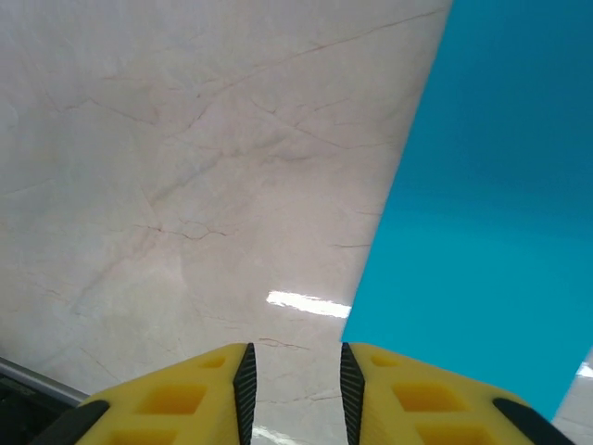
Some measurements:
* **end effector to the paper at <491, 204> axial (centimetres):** 7.7
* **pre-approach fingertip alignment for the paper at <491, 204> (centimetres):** right by 8.5, then up by 1.1
